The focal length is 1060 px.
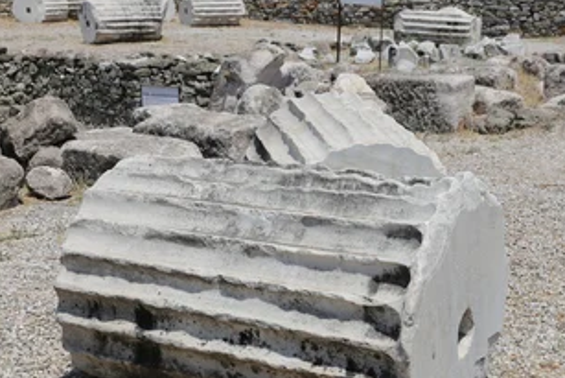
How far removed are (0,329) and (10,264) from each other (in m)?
1.29

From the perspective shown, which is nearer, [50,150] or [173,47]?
[50,150]

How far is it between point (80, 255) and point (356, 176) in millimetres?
1342

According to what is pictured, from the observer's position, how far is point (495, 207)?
4.85 metres

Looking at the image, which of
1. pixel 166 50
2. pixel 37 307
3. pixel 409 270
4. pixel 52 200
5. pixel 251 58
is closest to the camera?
pixel 409 270

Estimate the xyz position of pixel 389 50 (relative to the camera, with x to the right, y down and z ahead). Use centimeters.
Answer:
(156, -202, 1543)

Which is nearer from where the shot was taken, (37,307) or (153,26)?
(37,307)

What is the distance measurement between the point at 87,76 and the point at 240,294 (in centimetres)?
1094

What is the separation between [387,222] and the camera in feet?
14.3

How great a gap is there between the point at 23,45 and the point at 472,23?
719 cm

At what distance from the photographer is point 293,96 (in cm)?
943

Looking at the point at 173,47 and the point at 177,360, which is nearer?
the point at 177,360

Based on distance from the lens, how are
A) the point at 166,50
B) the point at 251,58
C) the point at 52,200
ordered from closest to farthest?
the point at 52,200 → the point at 251,58 → the point at 166,50

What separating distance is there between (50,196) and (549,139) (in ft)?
17.2

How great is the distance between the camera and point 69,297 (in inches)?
195

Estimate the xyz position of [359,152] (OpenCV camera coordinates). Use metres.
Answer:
(0.55, -0.26, 7.53)

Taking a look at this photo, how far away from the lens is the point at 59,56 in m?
15.1

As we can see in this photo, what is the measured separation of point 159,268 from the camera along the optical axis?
4735mm

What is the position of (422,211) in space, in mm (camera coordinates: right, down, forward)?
(580, 91, 4377)

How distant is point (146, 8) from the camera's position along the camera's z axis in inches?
690

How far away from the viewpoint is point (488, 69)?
13754 millimetres

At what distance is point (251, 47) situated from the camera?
1684cm

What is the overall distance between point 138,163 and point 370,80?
7.30 metres
